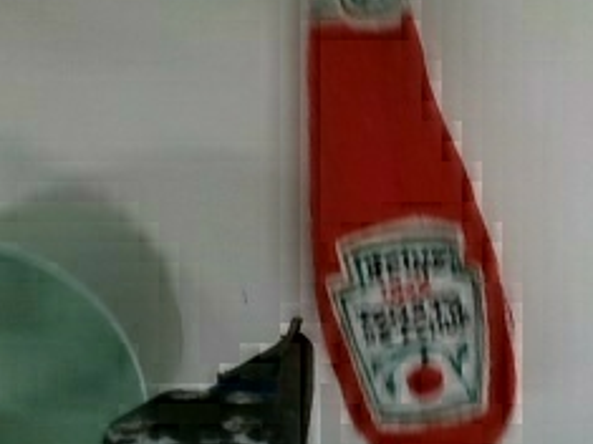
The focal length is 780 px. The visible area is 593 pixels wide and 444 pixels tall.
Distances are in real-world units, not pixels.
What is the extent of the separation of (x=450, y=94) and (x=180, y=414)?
0.260 meters

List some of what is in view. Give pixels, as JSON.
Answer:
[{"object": "Ketchup", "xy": [402, 223]}]

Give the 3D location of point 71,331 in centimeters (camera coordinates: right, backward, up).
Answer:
(-9.5, -34.1, -4.7)

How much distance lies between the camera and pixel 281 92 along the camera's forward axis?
0.353 m

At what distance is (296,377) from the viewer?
0.439 ft

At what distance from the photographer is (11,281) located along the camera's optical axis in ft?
1.117

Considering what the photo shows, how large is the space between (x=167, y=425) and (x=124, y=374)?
23.1 centimetres

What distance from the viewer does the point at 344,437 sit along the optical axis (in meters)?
0.331

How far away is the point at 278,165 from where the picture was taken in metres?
0.348

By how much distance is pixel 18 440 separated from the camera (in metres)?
0.336

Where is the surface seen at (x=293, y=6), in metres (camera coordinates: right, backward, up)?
(-0.001, -0.360, 0.099)

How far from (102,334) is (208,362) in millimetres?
47

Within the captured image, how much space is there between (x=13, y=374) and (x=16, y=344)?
1.3cm

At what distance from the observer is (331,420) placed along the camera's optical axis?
1.087 feet

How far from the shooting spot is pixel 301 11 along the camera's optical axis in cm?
35.9
